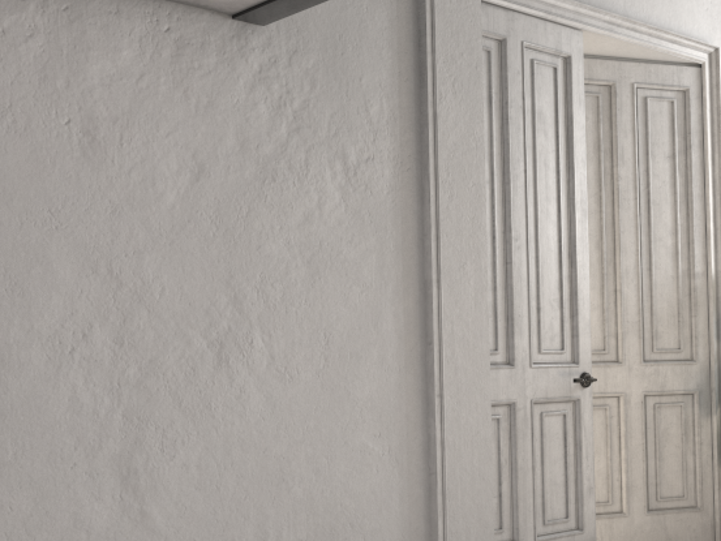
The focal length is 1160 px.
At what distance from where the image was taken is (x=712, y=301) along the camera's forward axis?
6627 millimetres

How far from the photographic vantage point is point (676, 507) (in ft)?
21.3

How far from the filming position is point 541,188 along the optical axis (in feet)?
19.1

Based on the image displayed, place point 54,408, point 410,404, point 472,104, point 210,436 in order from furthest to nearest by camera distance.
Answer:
1. point 472,104
2. point 410,404
3. point 210,436
4. point 54,408

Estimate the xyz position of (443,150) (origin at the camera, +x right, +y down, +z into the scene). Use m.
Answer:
(0.39, -0.55, 5.33)

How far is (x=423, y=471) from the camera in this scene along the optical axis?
5.09 meters

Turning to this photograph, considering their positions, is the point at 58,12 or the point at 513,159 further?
the point at 513,159

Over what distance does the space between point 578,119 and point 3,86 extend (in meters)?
3.06

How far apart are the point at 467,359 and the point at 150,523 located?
68.8 inches

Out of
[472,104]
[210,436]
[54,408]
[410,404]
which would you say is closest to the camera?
[54,408]

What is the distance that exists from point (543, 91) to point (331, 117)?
4.71 ft

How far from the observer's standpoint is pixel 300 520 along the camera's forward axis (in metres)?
4.65

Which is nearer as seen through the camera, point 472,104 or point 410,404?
point 410,404

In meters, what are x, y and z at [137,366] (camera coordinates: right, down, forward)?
(-0.81, 0.35, 4.25)

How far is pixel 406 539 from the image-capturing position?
5001 mm

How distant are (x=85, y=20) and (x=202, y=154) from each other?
2.08ft

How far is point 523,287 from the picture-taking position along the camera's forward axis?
222 inches

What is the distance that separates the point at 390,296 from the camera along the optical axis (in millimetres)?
5056

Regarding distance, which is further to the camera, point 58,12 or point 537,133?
point 537,133

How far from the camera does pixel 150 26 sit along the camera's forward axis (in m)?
4.41

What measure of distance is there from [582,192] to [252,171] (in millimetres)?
2070

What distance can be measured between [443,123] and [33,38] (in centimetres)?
194

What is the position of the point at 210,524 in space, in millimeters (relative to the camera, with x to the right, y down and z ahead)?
(-567, 964, 4387)
